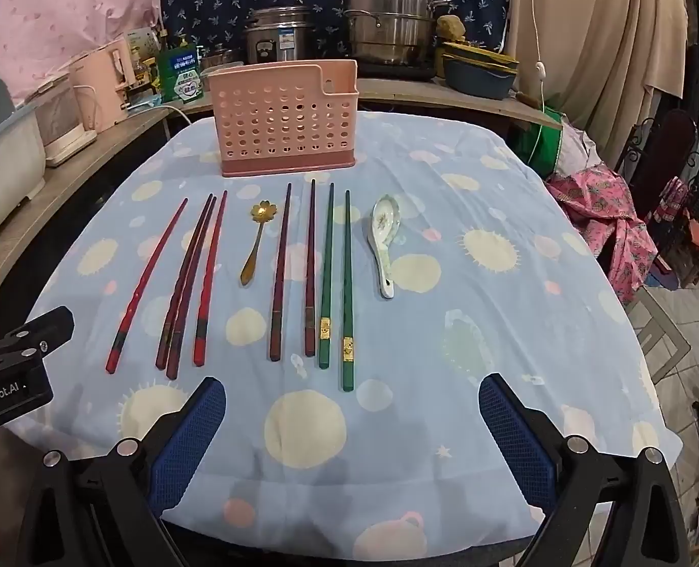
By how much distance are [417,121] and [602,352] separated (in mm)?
546

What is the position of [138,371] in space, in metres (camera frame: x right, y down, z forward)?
(-0.167, 0.068, 0.200)

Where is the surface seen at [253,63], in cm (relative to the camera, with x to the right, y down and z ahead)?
(-32.5, -74.6, 83.7)

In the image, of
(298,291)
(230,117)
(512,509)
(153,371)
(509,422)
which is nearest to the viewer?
(509,422)

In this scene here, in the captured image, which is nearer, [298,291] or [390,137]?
[298,291]

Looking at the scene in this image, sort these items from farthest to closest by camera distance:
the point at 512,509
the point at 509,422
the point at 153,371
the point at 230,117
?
the point at 230,117 > the point at 153,371 > the point at 512,509 > the point at 509,422

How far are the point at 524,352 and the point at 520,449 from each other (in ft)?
0.572

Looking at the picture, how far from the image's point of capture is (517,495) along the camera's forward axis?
0.146 metres

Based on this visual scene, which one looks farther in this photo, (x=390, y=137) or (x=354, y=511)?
(x=390, y=137)

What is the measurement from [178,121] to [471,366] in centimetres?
94.4

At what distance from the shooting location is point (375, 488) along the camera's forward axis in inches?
6.14

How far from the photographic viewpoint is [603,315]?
0.247 m

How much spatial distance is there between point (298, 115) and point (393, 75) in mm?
647

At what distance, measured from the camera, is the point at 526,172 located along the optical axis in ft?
1.462

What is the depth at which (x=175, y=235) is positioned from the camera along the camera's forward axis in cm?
31.1

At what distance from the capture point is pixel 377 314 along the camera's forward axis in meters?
0.246

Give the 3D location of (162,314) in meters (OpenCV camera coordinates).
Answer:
(-0.163, 0.026, 0.239)

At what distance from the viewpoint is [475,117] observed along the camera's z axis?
74.9cm

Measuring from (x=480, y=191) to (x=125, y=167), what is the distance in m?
0.802

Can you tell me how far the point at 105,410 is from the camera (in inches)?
6.82

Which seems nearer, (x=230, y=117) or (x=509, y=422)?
(x=509, y=422)

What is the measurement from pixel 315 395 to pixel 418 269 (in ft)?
0.478

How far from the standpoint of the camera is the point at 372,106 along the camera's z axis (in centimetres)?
72.3
